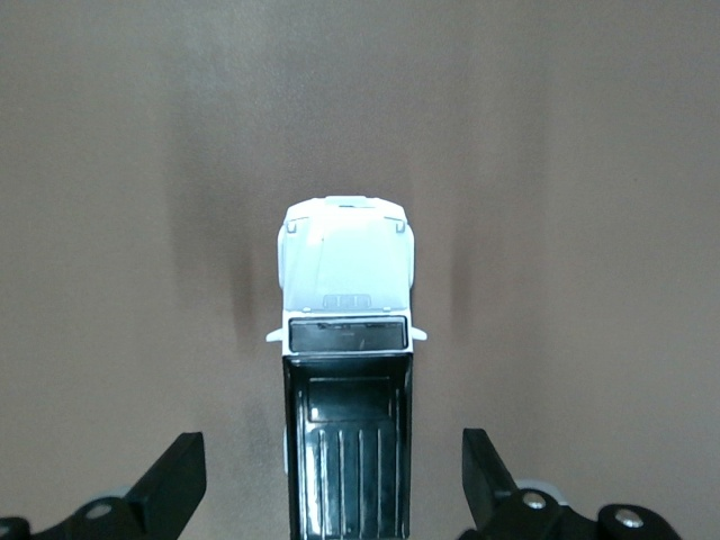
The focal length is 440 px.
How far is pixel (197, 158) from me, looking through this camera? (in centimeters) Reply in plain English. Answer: From where the picture was taken, pixel (197, 158) is about 17.8cm away.
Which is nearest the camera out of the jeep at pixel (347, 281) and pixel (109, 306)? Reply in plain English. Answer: Of the jeep at pixel (347, 281) and pixel (109, 306), the shallower in depth is the jeep at pixel (347, 281).
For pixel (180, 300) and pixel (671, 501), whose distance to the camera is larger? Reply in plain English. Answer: Between pixel (671, 501) and pixel (180, 300), the one that lies farther from the camera is pixel (671, 501).
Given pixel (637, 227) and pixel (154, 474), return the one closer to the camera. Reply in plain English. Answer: Between pixel (637, 227) and pixel (154, 474), the one that comes first in depth is pixel (154, 474).
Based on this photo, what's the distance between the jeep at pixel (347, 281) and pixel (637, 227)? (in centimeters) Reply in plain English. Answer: A string stretched from the jeep at pixel (347, 281) to pixel (637, 227) would measure 13.5cm.
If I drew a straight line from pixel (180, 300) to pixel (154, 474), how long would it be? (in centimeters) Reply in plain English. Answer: A string stretched from pixel (180, 300) to pixel (154, 474) would measure 8.2cm.
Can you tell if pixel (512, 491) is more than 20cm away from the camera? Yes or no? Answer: No.
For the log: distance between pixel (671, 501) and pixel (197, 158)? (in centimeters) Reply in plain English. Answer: The actual distance between pixel (671, 501) and pixel (197, 158) is close to 27.9cm.
